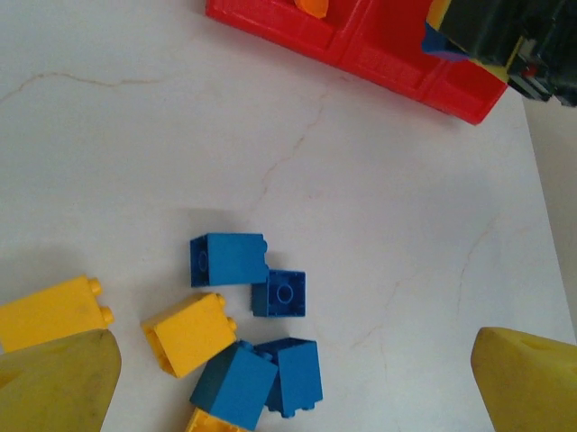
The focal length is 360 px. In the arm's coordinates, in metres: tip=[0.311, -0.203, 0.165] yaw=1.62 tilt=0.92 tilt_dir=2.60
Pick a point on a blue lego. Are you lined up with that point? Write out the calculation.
Blue lego: at (225, 258)
Where the gripper would land if lowered vertically: (163, 332)
Offset right in the picture ≈ 0.033 m
Offset up in the picture ≈ 0.041 m
Picture right, in the arm's axes = (cos(yaw), sin(yaw)) = (cos(1.62), sin(1.62)) = (-0.049, 0.999)
Picture up, in the arm's axes = (-sin(yaw), cos(yaw)) = (-0.999, -0.049)
Move = offset right * picture right + offset up * picture up = 0.033 * (-0.049, 0.999) + 0.041 * (-0.999, -0.049) = (-0.043, 0.031) m
New position = tip + move = (0.311, -0.203) + (-0.043, 0.031) = (0.268, -0.172) m
Length of the move = sqrt((-0.043)^2 + 0.031^2) = 0.053 m
Lined up (within 0.02 m)? 0.053 >= 0.02, so no
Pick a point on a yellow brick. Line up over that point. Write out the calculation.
Yellow brick: at (191, 332)
Where the gripper would land if lowered vertically: (163, 332)
Offset right in the picture ≈ 0.015 m
Offset up in the picture ≈ -0.001 m
Picture right, in the arm's axes = (cos(yaw), sin(yaw)) = (cos(1.62), sin(1.62)) = (-0.049, 0.999)
Picture up, in the arm's axes = (-sin(yaw), cos(yaw)) = (-0.999, -0.049)
Move = offset right * picture right + offset up * picture up = 0.015 * (-0.049, 0.999) + (-0.001) * (-0.999, -0.049) = (0.000, 0.015) m
New position = tip + move = (0.311, -0.203) + (0.000, 0.015) = (0.311, -0.188) m
Length of the move = sqrt(0.000^2 + 0.015^2) = 0.015 m
Lined up to begin with (within 0.02 m)? 0.015 < 0.02, so yes
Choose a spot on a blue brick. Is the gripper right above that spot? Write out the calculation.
Blue brick: at (279, 297)
Where the gripper would land if lowered vertically: (163, 332)
Offset right in the picture ≈ 0.082 m
Offset up in the picture ≈ 0.020 m
Picture right, in the arm's axes = (cos(yaw), sin(yaw)) = (cos(1.62), sin(1.62)) = (-0.049, 0.999)
Picture up, in the arm's axes = (-sin(yaw), cos(yaw)) = (-0.999, -0.049)
Move = offset right * picture right + offset up * picture up = 0.082 * (-0.049, 0.999) + 0.020 * (-0.999, -0.049) = (-0.024, 0.081) m
New position = tip + move = (0.311, -0.203) + (-0.024, 0.081) = (0.287, -0.122) m
Length of the move = sqrt((-0.024)^2 + 0.081^2) = 0.084 m
Lined up (within 0.02 m)? 0.084 >= 0.02, so no
